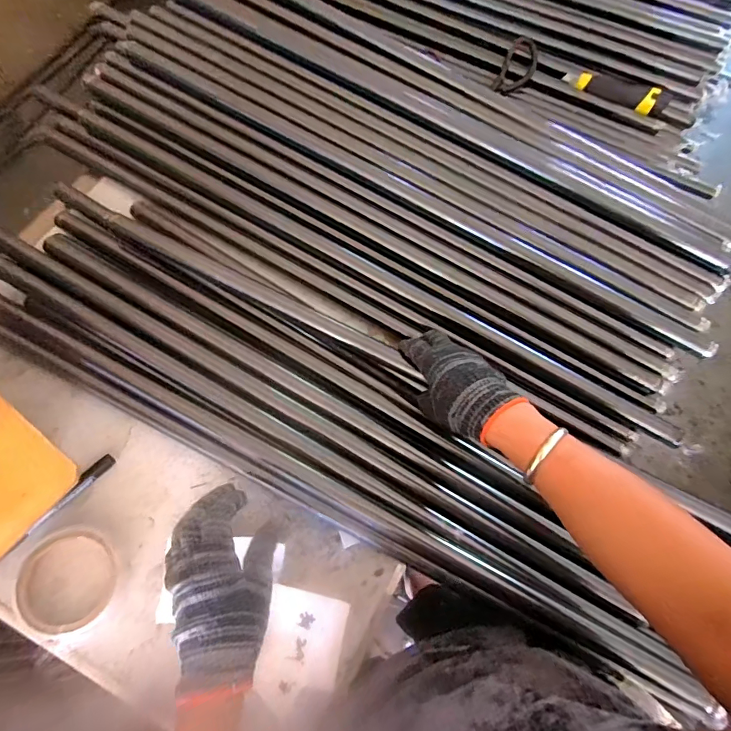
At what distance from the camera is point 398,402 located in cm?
49.7

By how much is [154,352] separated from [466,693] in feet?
1.40

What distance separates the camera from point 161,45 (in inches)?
23.56

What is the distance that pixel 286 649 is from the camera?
16.67 inches

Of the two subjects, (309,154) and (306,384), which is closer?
(306,384)

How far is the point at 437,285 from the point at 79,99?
540mm

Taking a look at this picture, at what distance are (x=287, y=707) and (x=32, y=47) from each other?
208.6 cm

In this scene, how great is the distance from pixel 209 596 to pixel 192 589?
0.02 m

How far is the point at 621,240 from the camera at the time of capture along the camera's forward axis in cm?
56.0

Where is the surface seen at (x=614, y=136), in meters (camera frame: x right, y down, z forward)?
(0.396, -0.365, 0.692)

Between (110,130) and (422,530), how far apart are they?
63.4 cm

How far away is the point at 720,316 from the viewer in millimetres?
1364

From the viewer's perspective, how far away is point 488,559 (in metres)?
0.43

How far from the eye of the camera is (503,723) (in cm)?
25.7

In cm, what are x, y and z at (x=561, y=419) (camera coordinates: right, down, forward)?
(23.2, 6.3, 51.4)

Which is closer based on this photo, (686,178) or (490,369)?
(490,369)

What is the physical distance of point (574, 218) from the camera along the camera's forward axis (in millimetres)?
561

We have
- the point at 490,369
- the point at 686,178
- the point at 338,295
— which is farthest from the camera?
the point at 686,178

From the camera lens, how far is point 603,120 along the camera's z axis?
687 millimetres

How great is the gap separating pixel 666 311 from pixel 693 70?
431mm

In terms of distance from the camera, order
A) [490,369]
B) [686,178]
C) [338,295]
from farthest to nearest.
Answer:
[686,178]
[338,295]
[490,369]

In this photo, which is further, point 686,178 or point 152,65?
point 686,178

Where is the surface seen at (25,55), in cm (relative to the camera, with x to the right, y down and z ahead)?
(-116.9, -106.8, 149.7)
